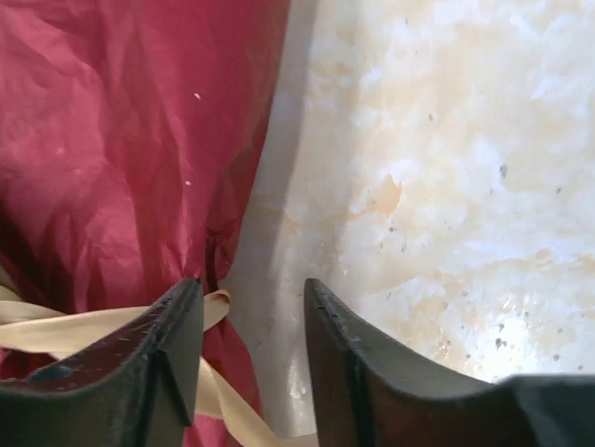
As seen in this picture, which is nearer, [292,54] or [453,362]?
[453,362]

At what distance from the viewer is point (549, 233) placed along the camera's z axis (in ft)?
0.709

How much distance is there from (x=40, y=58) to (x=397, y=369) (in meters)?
0.229

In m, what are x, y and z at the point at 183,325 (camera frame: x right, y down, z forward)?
(-0.029, 0.026, 0.109)

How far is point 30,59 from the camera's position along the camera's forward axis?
0.214 metres

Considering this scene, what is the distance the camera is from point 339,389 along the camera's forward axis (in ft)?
0.296

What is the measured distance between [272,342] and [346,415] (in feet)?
0.530

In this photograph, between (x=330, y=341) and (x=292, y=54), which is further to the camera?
(x=292, y=54)

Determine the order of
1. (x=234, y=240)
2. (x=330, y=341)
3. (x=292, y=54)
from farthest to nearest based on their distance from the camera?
1. (x=292, y=54)
2. (x=234, y=240)
3. (x=330, y=341)

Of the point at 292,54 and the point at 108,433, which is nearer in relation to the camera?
the point at 108,433

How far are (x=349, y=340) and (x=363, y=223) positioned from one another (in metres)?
0.146

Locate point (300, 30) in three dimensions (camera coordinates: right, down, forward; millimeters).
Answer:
(1, -110, 251)

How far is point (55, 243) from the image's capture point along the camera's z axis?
21.3 cm

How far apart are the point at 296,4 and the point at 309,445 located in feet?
0.801

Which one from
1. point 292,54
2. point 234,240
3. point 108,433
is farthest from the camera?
point 292,54

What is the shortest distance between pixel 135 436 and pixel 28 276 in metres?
0.201

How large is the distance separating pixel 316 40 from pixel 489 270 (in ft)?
0.504

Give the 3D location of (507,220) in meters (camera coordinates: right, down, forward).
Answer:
(0.102, -0.001, 0.221)

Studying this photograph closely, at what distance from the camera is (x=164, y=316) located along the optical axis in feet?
0.336

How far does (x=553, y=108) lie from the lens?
22.1cm

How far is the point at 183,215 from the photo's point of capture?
168 mm

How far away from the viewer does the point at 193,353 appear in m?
0.125

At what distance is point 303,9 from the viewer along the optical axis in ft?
0.826
